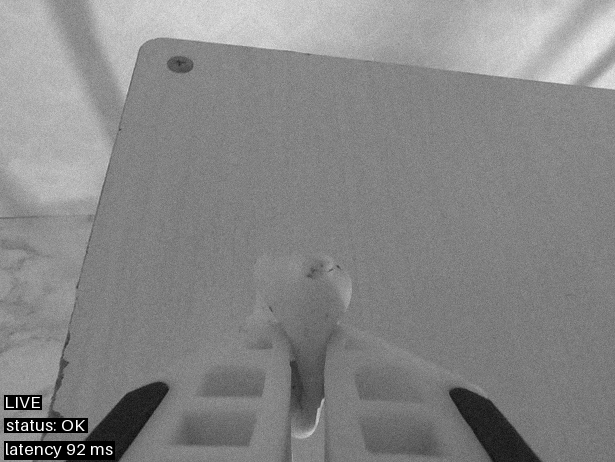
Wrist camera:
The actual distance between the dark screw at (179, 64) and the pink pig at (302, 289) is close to 14.6 centimetres.
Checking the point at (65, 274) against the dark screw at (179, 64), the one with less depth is the dark screw at (179, 64).
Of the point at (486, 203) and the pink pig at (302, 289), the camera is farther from the point at (486, 203).
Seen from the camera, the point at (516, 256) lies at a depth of 15.9 centimetres.
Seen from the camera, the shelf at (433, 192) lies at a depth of 16.9 centimetres.
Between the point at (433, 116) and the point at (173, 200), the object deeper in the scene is the point at (433, 116).
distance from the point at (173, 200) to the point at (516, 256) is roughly 14.2 centimetres
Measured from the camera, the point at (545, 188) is 18.2 centimetres away.
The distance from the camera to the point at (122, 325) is 12.0 centimetres.
